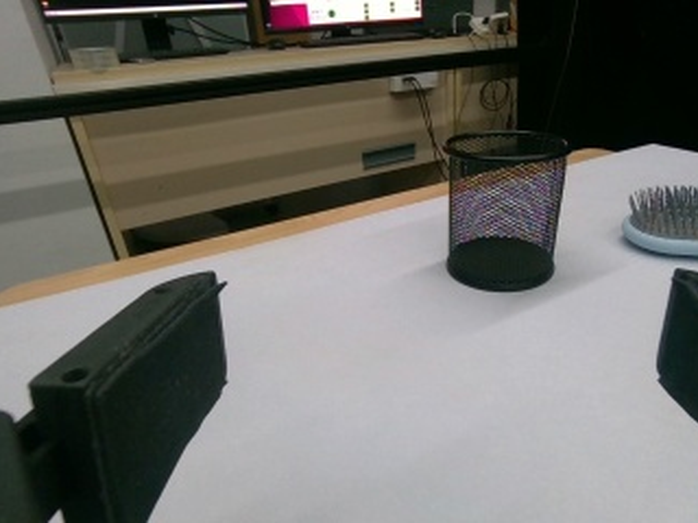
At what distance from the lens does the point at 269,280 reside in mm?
387

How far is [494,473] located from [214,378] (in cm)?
15.8

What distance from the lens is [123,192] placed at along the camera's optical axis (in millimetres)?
1371

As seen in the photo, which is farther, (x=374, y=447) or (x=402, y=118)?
(x=402, y=118)

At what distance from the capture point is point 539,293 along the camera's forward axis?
32.7 centimetres

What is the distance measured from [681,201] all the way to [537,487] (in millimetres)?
323

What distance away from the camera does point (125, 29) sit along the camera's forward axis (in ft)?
6.176

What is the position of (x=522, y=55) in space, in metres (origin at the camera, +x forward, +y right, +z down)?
(1.353, 0.513, -0.610)

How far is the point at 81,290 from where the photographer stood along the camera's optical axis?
40.5 centimetres

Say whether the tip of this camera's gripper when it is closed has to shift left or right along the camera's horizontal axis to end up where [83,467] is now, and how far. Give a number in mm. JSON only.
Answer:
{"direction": "left", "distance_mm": 52}

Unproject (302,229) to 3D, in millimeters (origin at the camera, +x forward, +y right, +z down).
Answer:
(531, -50, -35)

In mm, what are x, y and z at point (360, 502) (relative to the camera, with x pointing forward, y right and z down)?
(197, 5, 101)

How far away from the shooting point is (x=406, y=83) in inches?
61.09

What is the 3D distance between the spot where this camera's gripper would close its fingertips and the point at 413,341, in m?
0.188

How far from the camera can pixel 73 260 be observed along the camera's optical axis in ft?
4.396

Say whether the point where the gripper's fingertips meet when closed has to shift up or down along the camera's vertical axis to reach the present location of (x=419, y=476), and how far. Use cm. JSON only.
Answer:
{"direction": "down", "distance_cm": 8.7}

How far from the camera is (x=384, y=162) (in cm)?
166.3

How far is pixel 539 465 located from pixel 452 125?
5.356 ft

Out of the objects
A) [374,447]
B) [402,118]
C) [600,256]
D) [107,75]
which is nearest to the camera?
[374,447]

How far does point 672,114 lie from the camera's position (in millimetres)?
1315

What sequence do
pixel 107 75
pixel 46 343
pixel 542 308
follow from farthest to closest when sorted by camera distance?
1. pixel 107 75
2. pixel 46 343
3. pixel 542 308

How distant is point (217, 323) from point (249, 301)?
27.3cm

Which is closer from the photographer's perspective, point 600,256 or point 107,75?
point 600,256

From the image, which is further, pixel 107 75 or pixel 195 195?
pixel 195 195

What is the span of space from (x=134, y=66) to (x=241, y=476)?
53.24 inches

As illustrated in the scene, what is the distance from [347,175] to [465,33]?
734mm

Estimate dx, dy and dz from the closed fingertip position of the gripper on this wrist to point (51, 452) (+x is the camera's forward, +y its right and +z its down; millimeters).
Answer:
(-52, -55, 16)
